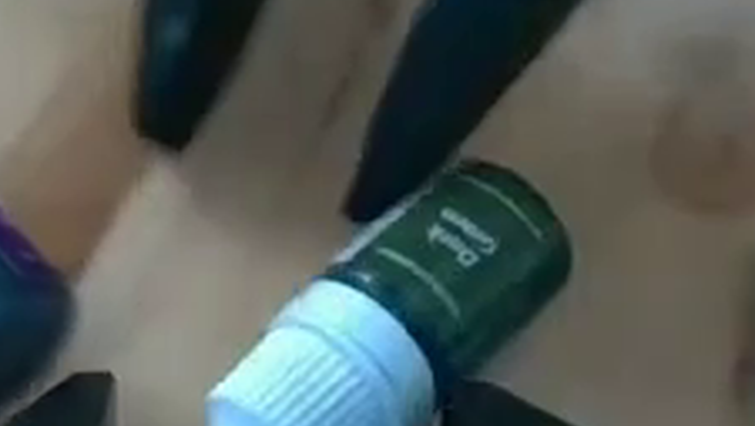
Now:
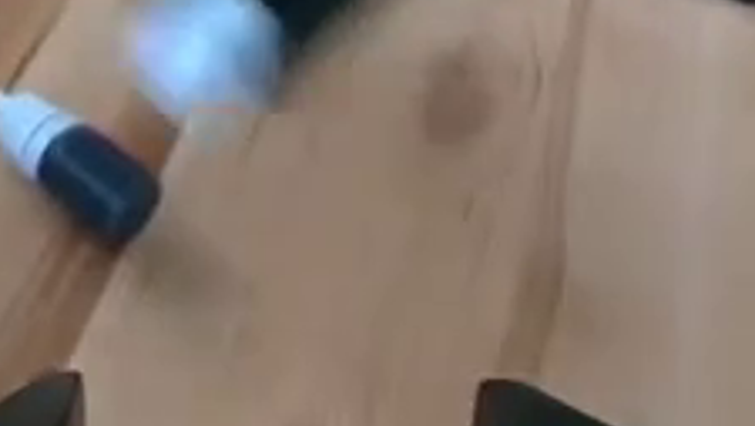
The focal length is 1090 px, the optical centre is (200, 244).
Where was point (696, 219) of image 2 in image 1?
out of view
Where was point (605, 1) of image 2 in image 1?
out of view
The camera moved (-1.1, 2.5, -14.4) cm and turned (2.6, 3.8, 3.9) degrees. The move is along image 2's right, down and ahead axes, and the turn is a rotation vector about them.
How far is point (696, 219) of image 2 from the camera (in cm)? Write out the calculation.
Same point in image 1: out of view, so can't triangulate
Estimated depth ~ 28.0 cm
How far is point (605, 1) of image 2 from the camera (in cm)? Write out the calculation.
Same point in image 1: out of view, so can't triangulate
Estimated depth ~ 33.0 cm
